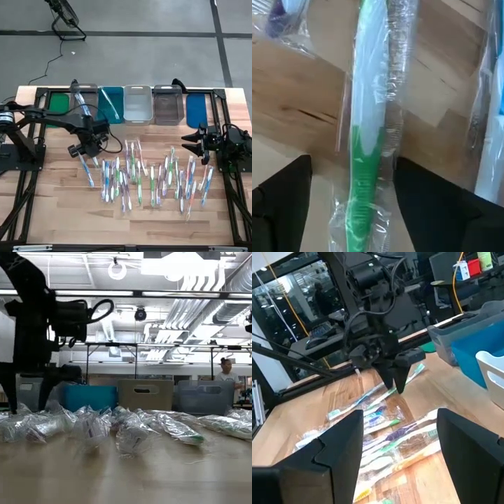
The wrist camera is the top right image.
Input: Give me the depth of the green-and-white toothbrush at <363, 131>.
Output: 9.5 cm.
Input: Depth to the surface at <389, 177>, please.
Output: 11.0 cm.
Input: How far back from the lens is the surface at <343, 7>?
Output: 9.5 cm.
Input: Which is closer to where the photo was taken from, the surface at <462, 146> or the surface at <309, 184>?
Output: The surface at <309, 184>.
